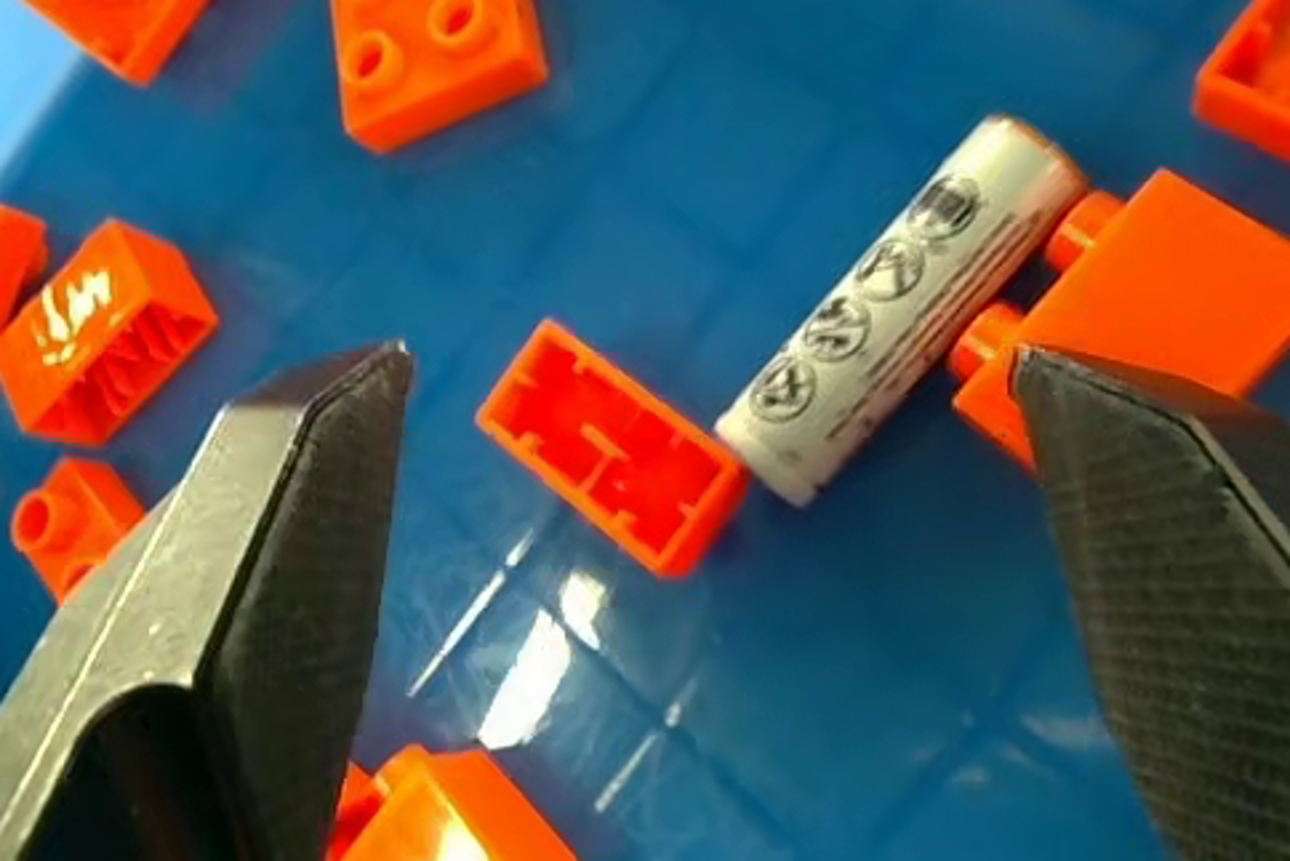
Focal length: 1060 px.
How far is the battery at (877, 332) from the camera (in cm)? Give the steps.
Actual size ≈ 5.0 cm
Edges: (753, 473), (1046, 142)
Apparent size = sqrt((1046 - 753)^2 + (473 - 142)^2) = 442 px
Distance = focal length * actual size / apparent size = 1060 * 5.0 / 442 = 12.0 cm
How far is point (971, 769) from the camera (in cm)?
11.5
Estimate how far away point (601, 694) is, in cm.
13.5
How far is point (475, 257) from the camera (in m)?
0.16
